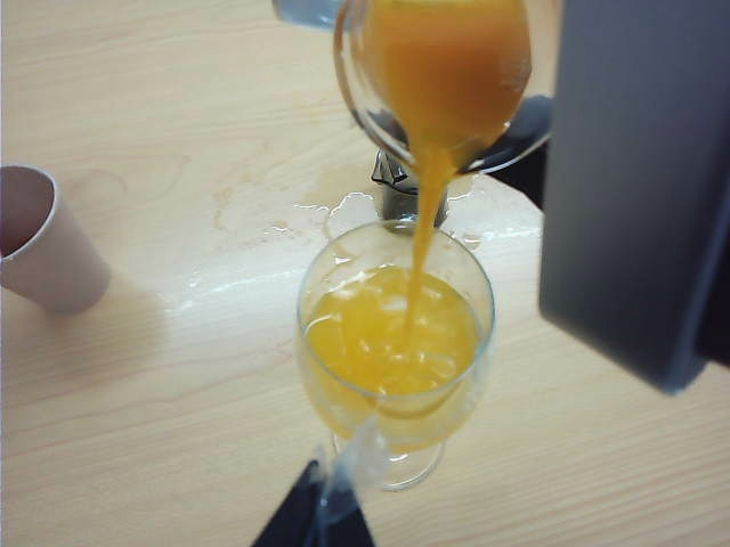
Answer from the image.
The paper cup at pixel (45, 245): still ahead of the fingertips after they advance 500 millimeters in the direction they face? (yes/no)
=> no
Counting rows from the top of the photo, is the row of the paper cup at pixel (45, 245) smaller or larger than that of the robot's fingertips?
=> smaller
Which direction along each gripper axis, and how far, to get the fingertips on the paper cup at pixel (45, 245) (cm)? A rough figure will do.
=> left by 19 centimeters, down by 6 centimeters, forward by 22 centimeters
